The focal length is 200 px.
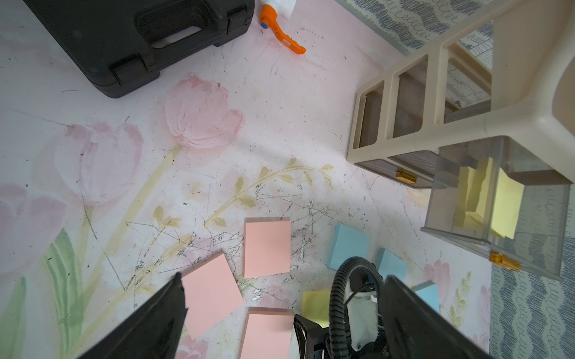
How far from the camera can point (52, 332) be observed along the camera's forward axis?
22.1 cm

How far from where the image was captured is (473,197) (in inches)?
8.15

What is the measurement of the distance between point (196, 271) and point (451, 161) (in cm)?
34.8

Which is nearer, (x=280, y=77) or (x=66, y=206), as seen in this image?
(x=66, y=206)

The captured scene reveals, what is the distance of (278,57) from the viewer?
364 mm

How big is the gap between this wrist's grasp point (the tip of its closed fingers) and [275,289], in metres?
0.262

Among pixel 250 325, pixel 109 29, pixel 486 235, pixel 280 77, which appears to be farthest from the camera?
pixel 280 77

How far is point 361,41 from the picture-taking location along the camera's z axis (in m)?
0.452

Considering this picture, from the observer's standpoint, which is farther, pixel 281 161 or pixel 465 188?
pixel 281 161

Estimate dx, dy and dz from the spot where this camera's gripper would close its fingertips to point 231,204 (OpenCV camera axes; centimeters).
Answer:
(-8.1, -0.7, 21.5)

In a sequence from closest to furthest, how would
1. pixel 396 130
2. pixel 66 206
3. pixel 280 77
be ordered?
1. pixel 66 206
2. pixel 396 130
3. pixel 280 77

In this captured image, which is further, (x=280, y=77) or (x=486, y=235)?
(x=280, y=77)

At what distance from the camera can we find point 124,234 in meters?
0.254

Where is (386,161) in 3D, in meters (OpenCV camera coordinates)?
(0.172, -0.020, 0.338)

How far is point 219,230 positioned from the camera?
30.0 cm

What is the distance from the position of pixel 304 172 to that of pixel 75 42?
31.9 centimetres

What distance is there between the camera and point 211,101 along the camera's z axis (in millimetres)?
311

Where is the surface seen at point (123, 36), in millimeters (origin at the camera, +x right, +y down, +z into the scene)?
(-172, -139, 217)

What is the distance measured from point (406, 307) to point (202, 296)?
27.3 cm

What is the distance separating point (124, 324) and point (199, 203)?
23.4 cm

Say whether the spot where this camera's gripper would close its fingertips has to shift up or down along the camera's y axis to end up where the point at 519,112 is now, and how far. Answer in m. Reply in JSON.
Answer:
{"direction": "up", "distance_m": 0.103}

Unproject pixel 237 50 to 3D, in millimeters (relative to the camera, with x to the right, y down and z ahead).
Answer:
(-77, -193, 334)

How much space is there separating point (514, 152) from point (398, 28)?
1.373ft

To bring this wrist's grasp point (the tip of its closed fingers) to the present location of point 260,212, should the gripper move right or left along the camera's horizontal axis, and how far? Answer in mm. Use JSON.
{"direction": "left", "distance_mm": 37}

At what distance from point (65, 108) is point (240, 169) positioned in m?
0.219

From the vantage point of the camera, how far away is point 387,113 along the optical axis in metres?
0.330

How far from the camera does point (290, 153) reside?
357mm
